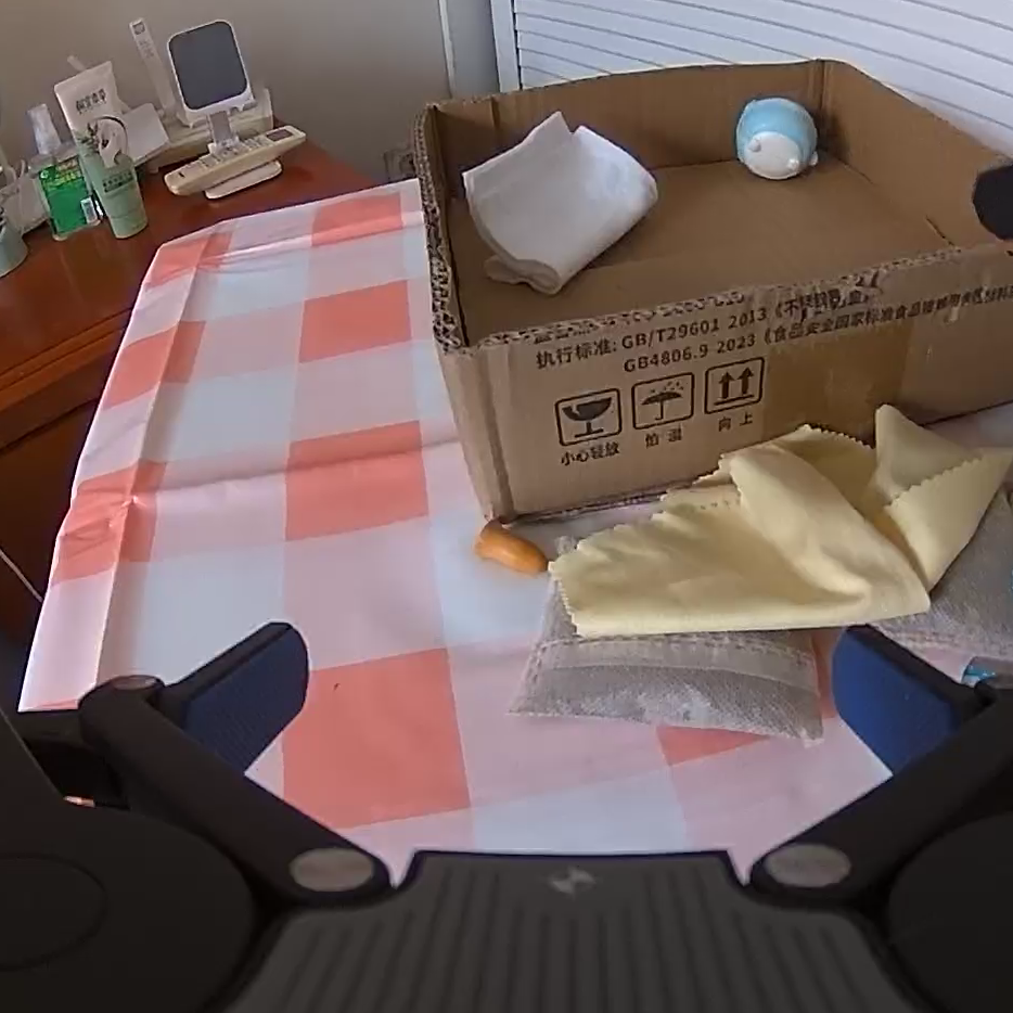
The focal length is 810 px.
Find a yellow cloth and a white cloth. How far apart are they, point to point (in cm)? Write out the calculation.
Yellow cloth: pixel (810, 526), depth: about 23.6 cm
White cloth: pixel (558, 199), depth: about 37.4 cm
Offset across the image: about 16.2 cm
Depth offset = 37.4 - 23.6 = 13.8 cm
Total distance = sqrt(offset across the image^2 + depth offset^2) = sqrt(16.2^2 + 13.8^2) = 21.3 cm
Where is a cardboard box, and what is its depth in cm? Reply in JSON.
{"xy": [751, 310], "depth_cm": 24.0}
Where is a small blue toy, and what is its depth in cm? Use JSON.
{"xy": [774, 129], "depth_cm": 41.4}
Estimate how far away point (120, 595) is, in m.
0.265
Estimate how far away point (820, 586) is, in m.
0.226
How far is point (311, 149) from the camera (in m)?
0.730
